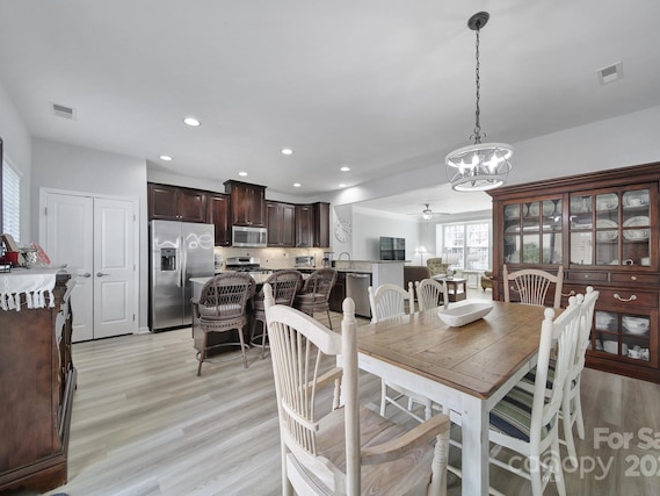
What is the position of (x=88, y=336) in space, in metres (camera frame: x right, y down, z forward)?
(-3.20, 1.18, 3.88)

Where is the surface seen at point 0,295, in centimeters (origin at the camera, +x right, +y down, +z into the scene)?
(-146, 21, 131)

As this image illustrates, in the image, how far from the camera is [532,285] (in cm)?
265

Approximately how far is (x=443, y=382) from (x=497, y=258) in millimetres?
2791

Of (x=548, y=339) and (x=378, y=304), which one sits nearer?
(x=548, y=339)

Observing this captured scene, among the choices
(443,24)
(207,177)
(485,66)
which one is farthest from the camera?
(207,177)

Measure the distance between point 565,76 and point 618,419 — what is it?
8.39 feet

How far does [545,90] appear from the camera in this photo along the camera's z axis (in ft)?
7.52

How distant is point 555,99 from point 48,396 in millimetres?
4148

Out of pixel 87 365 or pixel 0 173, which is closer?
pixel 0 173

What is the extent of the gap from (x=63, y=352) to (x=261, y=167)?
11.1ft

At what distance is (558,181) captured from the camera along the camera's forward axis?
2779 mm

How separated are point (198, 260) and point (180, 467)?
11.5 ft

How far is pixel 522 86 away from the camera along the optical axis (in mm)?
2255

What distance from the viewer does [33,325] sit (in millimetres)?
1439

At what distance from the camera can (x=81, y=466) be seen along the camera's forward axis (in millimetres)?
1641

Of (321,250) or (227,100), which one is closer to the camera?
(227,100)

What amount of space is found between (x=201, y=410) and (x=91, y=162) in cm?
369

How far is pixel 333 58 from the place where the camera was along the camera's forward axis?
2.00 m

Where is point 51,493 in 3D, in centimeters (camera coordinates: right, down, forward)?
(-139, 123, 147)

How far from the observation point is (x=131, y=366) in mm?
3007

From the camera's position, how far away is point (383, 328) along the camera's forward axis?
167cm

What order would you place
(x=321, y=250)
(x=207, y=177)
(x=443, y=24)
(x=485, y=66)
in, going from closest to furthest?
1. (x=443, y=24)
2. (x=485, y=66)
3. (x=207, y=177)
4. (x=321, y=250)
